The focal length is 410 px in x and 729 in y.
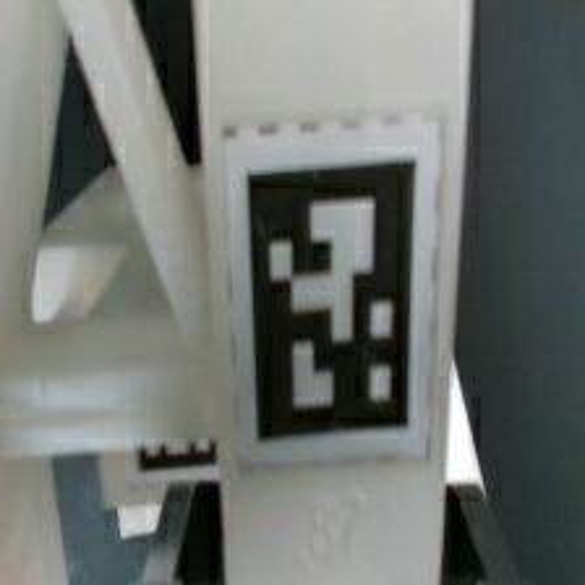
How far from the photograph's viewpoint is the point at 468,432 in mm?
190

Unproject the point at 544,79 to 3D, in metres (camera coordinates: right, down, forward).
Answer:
(0.114, -0.054, 0.191)

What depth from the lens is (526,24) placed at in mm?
186

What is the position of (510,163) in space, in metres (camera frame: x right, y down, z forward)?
(0.102, -0.034, 0.198)

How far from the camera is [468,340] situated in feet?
0.706

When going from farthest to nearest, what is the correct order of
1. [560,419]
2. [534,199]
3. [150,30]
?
[560,419] → [534,199] → [150,30]

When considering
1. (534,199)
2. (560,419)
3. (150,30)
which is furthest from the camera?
(560,419)

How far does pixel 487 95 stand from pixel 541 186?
40mm

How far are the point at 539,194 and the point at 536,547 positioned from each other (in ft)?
0.397

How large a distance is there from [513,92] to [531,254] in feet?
0.157

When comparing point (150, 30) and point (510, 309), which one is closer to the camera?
point (150, 30)

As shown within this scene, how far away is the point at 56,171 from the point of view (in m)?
0.188

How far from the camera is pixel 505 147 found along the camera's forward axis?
0.645ft

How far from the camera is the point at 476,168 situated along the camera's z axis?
198 mm

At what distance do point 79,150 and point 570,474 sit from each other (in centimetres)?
27.5

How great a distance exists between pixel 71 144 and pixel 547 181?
0.223 meters

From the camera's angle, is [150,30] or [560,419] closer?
[150,30]

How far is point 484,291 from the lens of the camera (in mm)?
210

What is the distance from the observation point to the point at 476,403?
0.223m

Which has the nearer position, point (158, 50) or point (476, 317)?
point (158, 50)

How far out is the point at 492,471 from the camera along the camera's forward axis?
0.232m

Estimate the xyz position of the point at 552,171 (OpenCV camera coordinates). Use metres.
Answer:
(0.123, -0.032, 0.200)

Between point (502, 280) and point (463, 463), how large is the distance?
58mm
